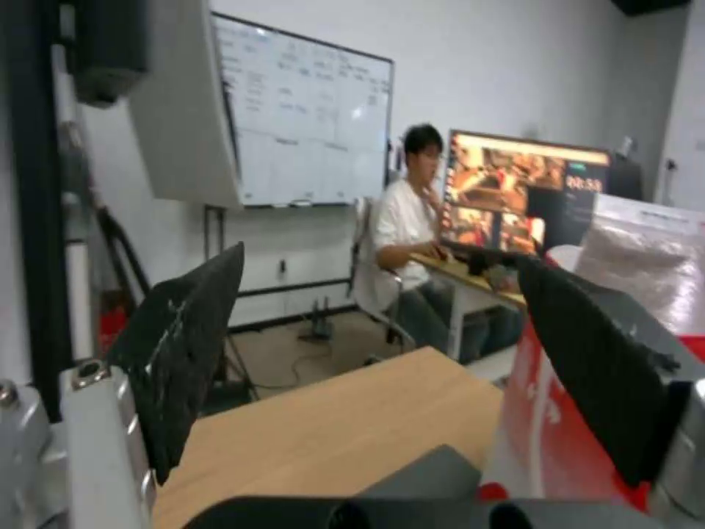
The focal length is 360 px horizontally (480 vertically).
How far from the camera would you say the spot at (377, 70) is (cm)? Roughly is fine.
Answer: It's about 316 centimetres away.
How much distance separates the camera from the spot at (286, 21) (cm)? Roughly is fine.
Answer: The camera is 277 centimetres from the spot at (286, 21).
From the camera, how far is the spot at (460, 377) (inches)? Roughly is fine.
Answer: I'd say 32 inches.
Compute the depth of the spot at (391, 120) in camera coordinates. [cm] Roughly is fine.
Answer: I'd estimate 346 centimetres.
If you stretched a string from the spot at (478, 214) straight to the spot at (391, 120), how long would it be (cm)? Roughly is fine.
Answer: Straight line: 217 centimetres.
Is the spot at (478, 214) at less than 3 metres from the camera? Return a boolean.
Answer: true
